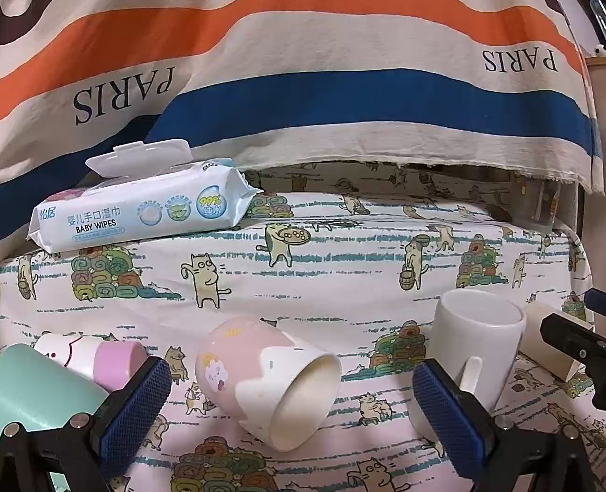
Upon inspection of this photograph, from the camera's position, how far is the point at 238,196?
0.230 metres

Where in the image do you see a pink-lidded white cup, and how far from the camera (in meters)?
(105, 361), 0.183 meters

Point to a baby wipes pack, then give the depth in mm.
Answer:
(142,212), 202 mm

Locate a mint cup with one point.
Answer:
(35,394)

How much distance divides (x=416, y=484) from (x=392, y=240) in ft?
0.700

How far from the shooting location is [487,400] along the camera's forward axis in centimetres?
15.7

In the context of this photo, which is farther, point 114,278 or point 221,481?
point 114,278

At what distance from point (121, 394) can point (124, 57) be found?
290 millimetres

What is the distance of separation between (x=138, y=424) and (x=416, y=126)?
0.341 meters

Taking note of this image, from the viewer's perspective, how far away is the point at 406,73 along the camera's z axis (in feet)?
0.877

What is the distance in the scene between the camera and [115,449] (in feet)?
0.174

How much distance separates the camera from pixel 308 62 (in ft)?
0.879

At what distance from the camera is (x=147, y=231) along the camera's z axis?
0.696ft

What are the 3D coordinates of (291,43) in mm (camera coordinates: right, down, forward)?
(-10, -220, 252)

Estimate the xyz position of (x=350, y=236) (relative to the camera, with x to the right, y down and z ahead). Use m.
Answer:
(0.043, -0.009, 0.257)

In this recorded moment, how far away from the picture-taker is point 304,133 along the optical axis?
31.0cm

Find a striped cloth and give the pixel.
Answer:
[292, 82]

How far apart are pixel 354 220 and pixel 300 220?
0.057m

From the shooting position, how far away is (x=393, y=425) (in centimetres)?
20.1

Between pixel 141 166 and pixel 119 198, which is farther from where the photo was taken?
pixel 141 166

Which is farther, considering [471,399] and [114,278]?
[114,278]
